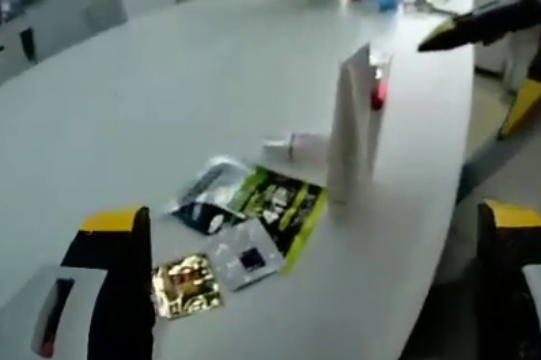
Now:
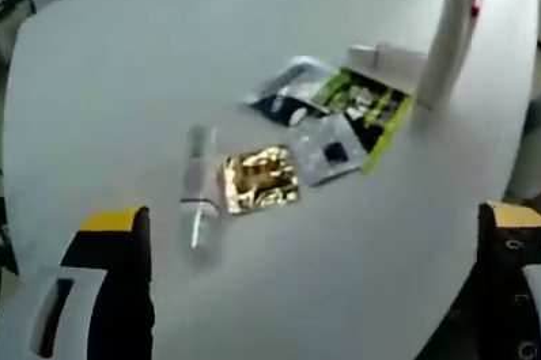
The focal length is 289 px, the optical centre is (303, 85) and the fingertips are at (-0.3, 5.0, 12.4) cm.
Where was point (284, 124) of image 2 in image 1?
[204, 232]
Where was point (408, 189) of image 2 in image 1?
[328, 286]
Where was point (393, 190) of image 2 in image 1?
[312, 289]
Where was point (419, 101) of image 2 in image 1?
[331, 198]
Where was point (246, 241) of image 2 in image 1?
[180, 344]
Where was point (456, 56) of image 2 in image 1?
[356, 157]
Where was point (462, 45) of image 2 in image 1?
[363, 144]
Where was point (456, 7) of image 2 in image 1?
[348, 109]
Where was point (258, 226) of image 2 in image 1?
[189, 330]
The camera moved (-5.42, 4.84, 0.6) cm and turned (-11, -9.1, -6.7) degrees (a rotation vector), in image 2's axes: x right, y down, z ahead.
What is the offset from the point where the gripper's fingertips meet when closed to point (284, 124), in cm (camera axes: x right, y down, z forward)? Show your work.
Match in image 1: (204, 232)
Lens distortion: too large to triangulate
Depth by eye ≈ 29.3 cm
Right of the camera = (x - centre x) · depth / focal length = (284 - 303) · 29.3 / 289 = -1.9 cm
Down from the camera = (y - centre y) · depth / focal length = (124 - 85) · 29.3 / 289 = 4.0 cm
From the fingertips = (right, down, depth) - fingertips = (-1.9, 4.0, 29.3) - (-0.3, 5.0, 12.4) = (-1.6, -1.0, 16.9) cm
Between the fingers? no
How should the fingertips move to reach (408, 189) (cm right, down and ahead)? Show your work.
Match in image 1: (328, 286)
Lens distortion: too large to triangulate
Depth by eye ≈ 23.5 cm
Right of the camera ≈ 9.4 cm
Down from the camera ≈ 9.3 cm
From the fingertips = (right, down, depth) - fingertips = (9.4, 9.3, 23.5) - (-0.3, 5.0, 12.4) = (9.7, 4.3, 11.1) cm
Between the fingers? no
